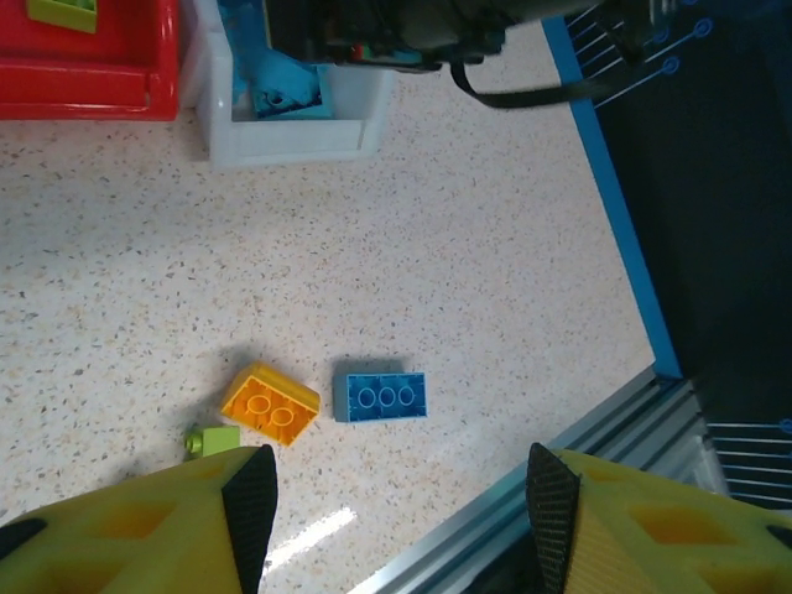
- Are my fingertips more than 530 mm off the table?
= no
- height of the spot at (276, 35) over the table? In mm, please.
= 102
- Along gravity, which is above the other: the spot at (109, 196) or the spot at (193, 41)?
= spot at (193, 41)
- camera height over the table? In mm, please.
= 305
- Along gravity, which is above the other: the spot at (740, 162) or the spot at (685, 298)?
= spot at (740, 162)
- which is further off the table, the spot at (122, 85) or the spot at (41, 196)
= spot at (122, 85)
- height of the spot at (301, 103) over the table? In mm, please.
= 27
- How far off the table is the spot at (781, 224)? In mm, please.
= 139
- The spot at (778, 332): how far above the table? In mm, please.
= 107
